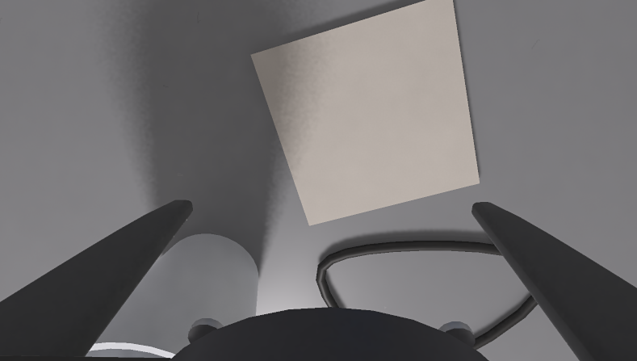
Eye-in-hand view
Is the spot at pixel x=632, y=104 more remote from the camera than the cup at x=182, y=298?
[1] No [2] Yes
[2]
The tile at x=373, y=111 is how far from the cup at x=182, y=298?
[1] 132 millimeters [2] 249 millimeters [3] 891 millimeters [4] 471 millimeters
[1]
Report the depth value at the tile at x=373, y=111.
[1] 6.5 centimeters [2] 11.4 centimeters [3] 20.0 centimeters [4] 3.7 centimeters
[3]
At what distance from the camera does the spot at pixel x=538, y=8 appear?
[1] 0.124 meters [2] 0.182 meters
[2]
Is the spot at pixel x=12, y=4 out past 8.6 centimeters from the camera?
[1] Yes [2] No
[1]
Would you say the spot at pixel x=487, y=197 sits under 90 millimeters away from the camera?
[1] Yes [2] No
[2]
